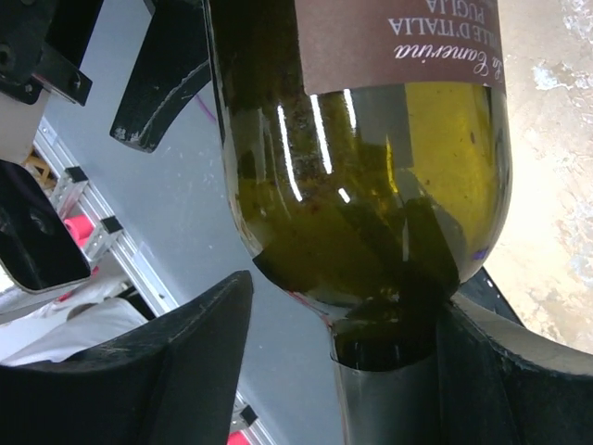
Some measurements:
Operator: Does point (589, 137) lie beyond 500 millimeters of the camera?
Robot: No
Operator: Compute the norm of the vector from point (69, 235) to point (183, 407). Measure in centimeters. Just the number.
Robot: 7.2
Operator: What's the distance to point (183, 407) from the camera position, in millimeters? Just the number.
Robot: 90
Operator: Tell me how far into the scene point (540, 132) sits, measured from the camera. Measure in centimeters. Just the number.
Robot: 33.5
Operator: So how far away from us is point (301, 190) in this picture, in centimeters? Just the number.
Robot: 8.6
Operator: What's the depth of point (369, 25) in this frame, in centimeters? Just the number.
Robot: 7.9
